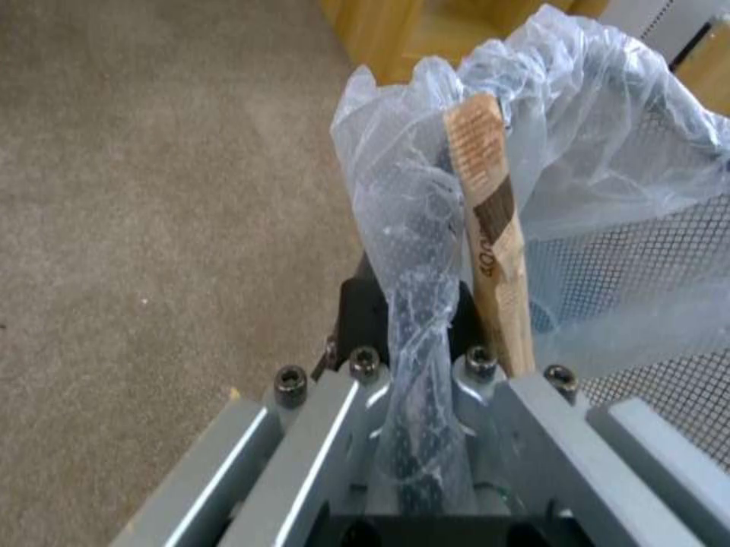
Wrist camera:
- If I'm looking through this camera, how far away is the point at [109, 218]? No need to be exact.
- ~0.45 m
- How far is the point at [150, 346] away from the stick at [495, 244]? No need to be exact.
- ~0.41 m
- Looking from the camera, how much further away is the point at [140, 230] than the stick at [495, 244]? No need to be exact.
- ~0.37 m
